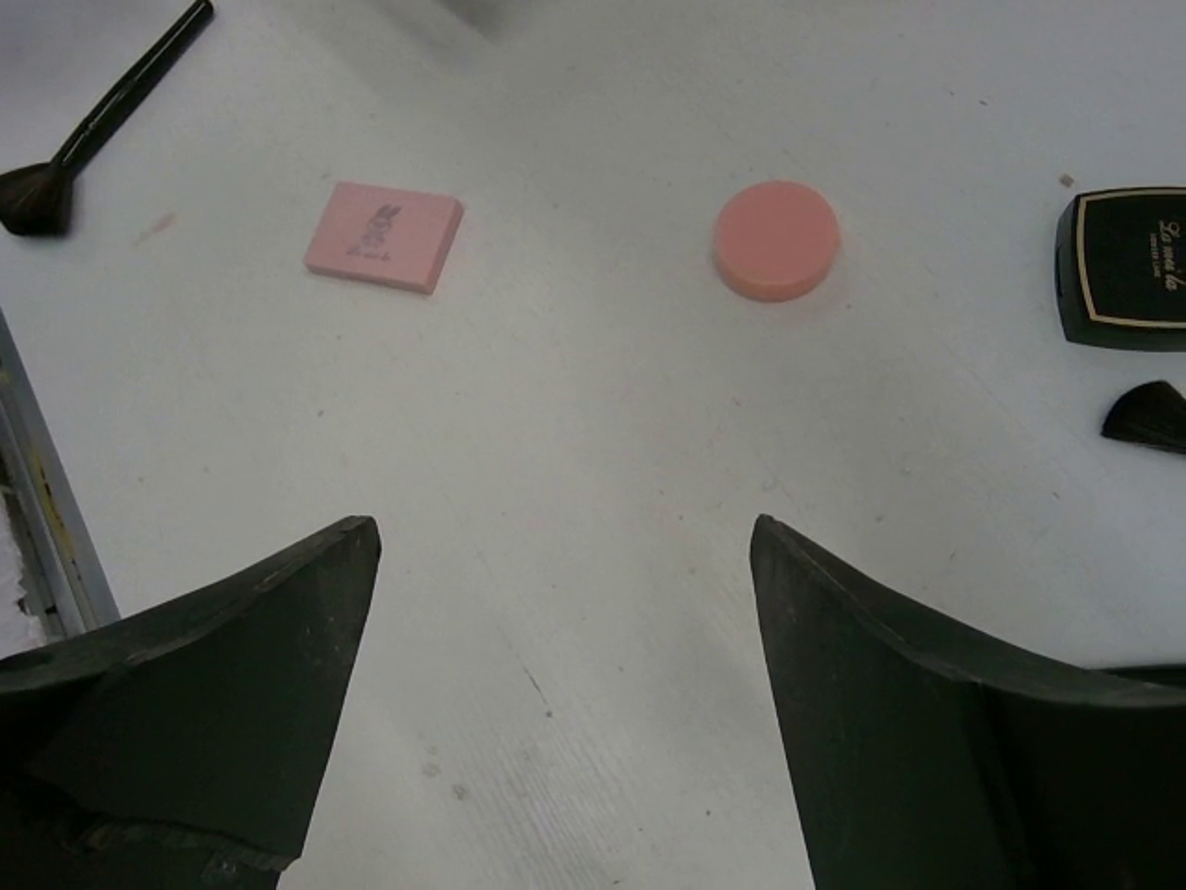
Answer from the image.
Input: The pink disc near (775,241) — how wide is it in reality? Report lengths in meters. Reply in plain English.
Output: Edge to edge, the pink disc near (775,241) spans 0.055 m.
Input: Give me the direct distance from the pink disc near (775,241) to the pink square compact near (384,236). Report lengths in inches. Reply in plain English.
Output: Measured in 3D, the distance from the pink disc near (775,241) to the pink square compact near (384,236) is 7.8 in.
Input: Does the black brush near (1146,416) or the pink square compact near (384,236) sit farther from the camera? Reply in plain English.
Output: In terms of distance to the camera, between the black brush near (1146,416) and the pink square compact near (384,236) the larger belongs to the pink square compact.
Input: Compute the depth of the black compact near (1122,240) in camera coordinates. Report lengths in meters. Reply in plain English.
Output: The black compact near (1122,240) sits 0.295 m from the camera.
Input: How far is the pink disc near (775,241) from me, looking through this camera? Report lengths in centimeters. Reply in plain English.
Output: The camera is separated from the pink disc near (775,241) by 32.6 cm.
